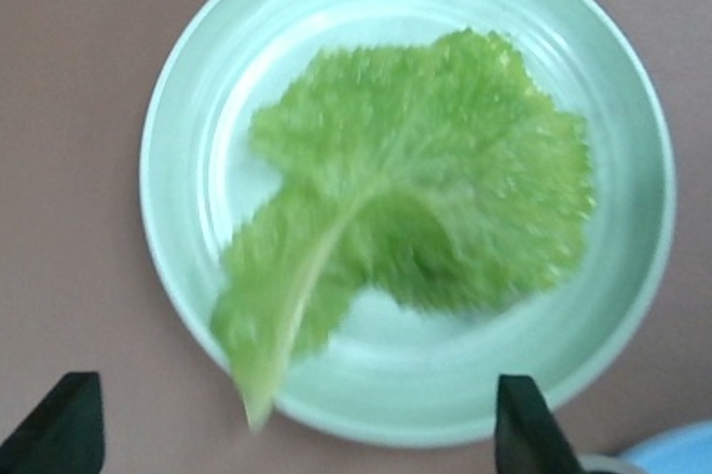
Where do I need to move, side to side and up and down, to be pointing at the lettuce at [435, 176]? Right 0.044 m, then up 0.045 m.
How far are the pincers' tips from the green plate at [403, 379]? ~0.096 m.
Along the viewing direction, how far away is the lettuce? ~0.257 m.
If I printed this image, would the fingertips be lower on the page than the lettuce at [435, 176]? Yes.
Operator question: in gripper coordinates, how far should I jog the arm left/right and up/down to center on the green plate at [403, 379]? Right 0.032 m, then down 0.027 m.
